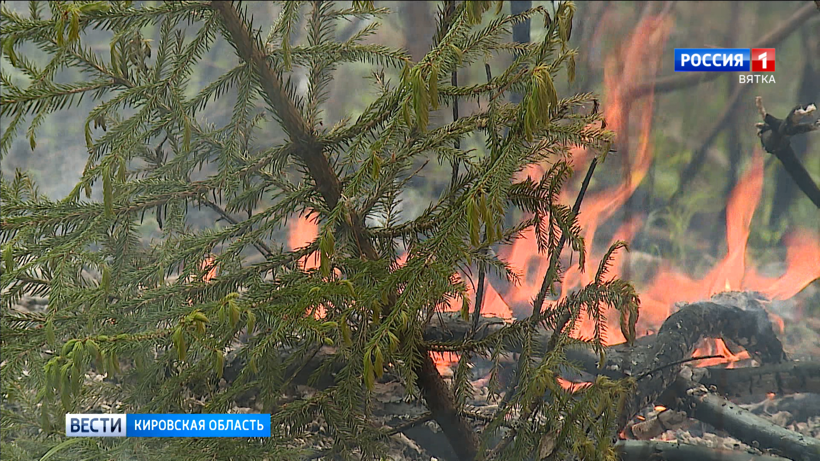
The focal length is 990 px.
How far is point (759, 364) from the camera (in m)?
1.51
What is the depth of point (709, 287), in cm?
151.6
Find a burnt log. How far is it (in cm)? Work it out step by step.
Pixel: (686, 343)
Endpoints: (607, 367), (768, 315)
Size in pixels = √((768 − 607)² + (367 − 315)²) = 169 px
True size ≈ 26.0 cm
Distance from the camera = focal length × true size ÷ size in pixels = 990 × 26.0 ÷ 169 = 152.3 cm
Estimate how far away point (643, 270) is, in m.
1.52
